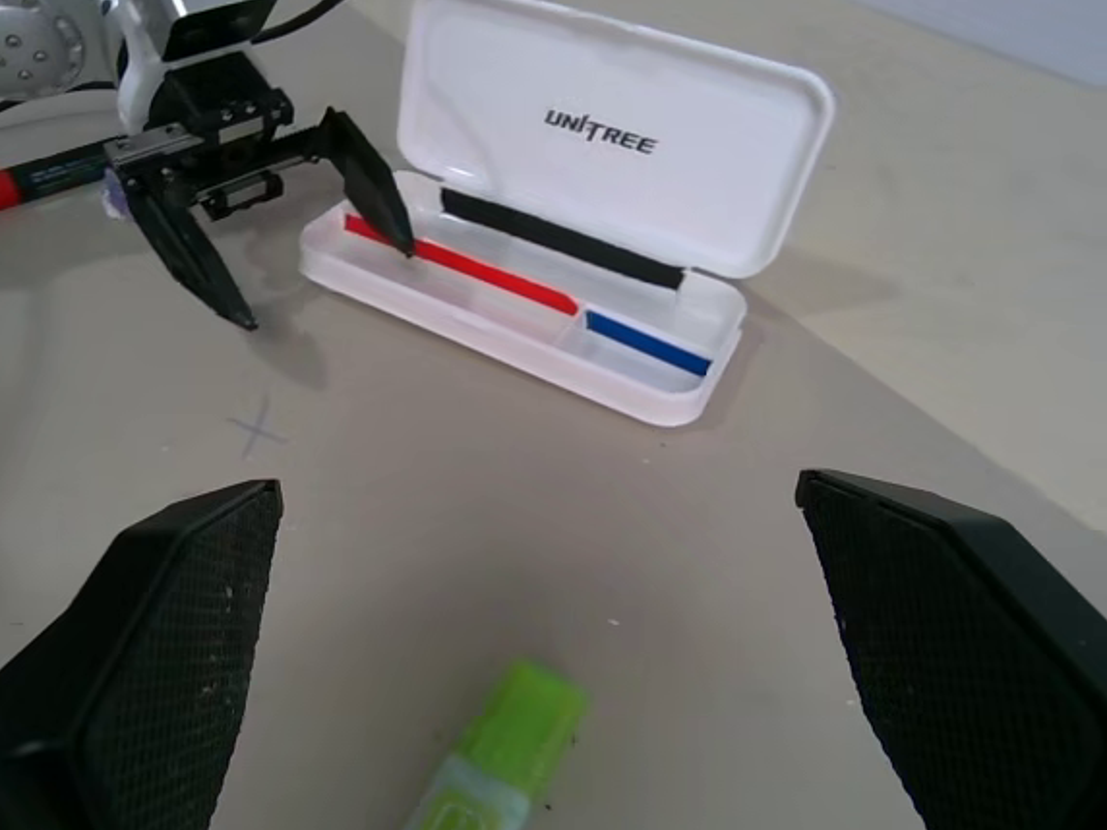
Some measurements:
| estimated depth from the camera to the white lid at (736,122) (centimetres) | 30 |
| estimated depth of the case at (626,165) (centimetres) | 33 |
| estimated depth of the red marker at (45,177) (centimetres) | 38 |
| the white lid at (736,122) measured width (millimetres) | 86 |
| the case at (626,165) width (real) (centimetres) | 19 |
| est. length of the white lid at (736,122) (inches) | 7 |
